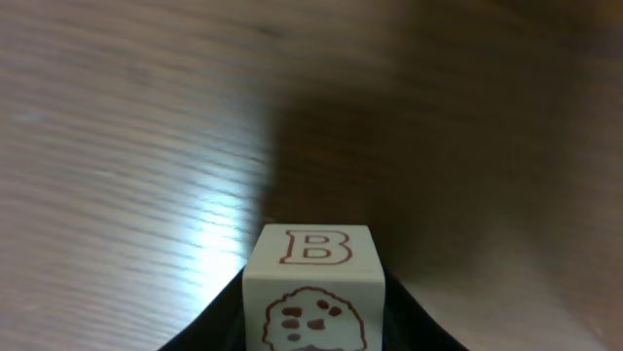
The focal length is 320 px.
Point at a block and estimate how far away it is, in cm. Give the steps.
Pixel: (312, 276)
Opposite edges: (242, 287), (384, 287)
Size in the image = 384 - 242 = 142 px
Real size ≈ 3.1 cm
Depth = focal length · real size / size in the image = 320 · 3.1 / 142 = 7.0 cm
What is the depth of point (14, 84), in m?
0.09
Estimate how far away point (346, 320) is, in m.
0.07
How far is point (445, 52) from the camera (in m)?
0.08
